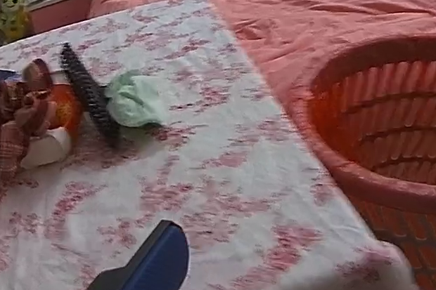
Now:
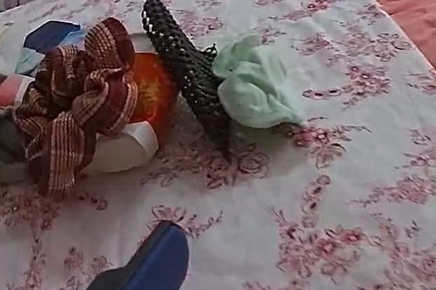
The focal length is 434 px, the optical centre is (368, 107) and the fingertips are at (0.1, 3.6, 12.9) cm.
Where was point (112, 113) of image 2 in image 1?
[40, 119]
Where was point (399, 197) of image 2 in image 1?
[219, 164]
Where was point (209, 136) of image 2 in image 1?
[104, 138]
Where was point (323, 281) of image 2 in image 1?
[163, 213]
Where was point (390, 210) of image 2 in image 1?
[212, 172]
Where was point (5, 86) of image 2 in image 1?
out of view
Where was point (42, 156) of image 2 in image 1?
out of view
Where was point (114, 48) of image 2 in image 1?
[42, 78]
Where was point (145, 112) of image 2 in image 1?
[61, 122]
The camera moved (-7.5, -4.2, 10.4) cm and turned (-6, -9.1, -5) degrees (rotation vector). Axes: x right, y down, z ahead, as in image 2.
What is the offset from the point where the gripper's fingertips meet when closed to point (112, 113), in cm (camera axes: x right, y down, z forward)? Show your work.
Match in image 1: (40, 119)
Lens distortion: too large to triangulate
Estimated depth ~ 18.3 cm
Right of the camera ~ -12.4 cm
Down from the camera ~ 0.3 cm
Offset = (right, down, depth) - fingertips = (-12.4, 0.3, 18.3) - (0.1, 3.6, 12.9) = (-12.5, -3.3, 5.4) cm
If I closed now, would that point be between the fingertips? no
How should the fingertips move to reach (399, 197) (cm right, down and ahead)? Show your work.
Match in image 1: (219, 164)
Lens distortion: too large to triangulate
Estimated depth ~ 20.7 cm
Right of the camera = (x - centre x) * depth / focal length = (399 - 368) * 20.7 / 434 = 1.5 cm
Down from the camera = (y - centre y) * depth / focal length = (197 - 107) * 20.7 / 434 = 4.3 cm
Offset = (right, down, depth) - fingertips = (1.5, 4.3, 20.7) - (0.1, 3.6, 12.9) = (1.4, 0.7, 7.8) cm
If I closed now, would that point be between the fingertips? no
